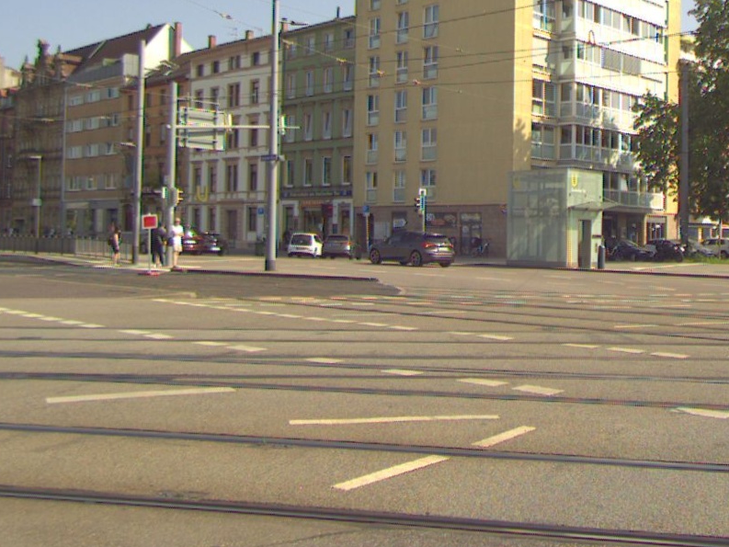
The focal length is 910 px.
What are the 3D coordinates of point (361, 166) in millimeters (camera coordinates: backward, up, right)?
(-66572, 7499, -87)

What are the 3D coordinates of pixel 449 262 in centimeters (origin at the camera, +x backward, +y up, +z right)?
(-3515, 39, 336)

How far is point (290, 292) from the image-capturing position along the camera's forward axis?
2026 centimetres

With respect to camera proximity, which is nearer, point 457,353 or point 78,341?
point 457,353

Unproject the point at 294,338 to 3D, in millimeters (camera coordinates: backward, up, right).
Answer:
(-11795, -783, -842)

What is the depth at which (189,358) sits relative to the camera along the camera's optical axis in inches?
397

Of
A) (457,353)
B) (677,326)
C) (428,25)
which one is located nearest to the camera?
(457,353)

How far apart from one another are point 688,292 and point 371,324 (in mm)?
10455

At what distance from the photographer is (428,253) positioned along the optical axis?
36756 mm

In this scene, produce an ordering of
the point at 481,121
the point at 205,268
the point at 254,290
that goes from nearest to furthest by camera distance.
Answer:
the point at 254,290 → the point at 205,268 → the point at 481,121

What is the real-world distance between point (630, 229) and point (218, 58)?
38.7 metres

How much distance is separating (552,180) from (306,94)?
3605 centimetres

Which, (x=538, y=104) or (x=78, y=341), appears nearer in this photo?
(x=78, y=341)

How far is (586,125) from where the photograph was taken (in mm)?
58944

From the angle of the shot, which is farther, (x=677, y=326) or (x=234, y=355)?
(x=677, y=326)

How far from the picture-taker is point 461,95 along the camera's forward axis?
58.6 meters

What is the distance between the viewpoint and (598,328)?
12.9 m

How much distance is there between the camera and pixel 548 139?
58582 millimetres

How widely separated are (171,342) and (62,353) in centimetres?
138

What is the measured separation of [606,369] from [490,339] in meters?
2.68

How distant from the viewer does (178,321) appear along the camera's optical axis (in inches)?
552

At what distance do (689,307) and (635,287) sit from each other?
614cm

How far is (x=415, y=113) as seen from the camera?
61988 mm
